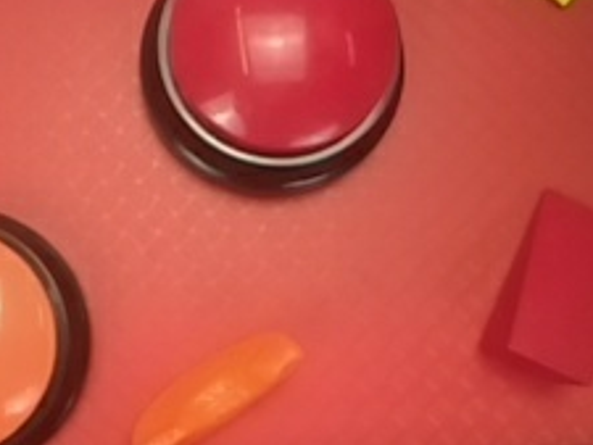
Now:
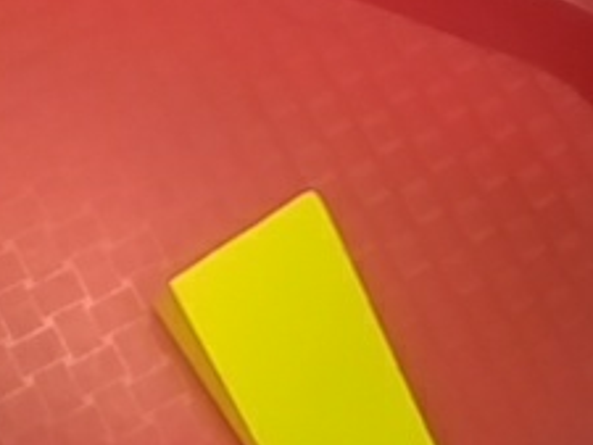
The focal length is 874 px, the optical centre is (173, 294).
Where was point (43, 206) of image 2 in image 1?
out of view
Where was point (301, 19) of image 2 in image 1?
out of view
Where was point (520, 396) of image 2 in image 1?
out of view
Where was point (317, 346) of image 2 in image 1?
out of view
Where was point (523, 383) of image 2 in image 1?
out of view
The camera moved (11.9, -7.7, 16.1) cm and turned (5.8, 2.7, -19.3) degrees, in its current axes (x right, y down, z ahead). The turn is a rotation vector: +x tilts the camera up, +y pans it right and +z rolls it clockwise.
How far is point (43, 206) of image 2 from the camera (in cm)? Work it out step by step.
Same point in image 1: out of view, so can't triangulate
Depth: about 17.4 cm
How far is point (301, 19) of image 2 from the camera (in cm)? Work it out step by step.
Same point in image 1: out of view, so can't triangulate
Depth: about 18.7 cm
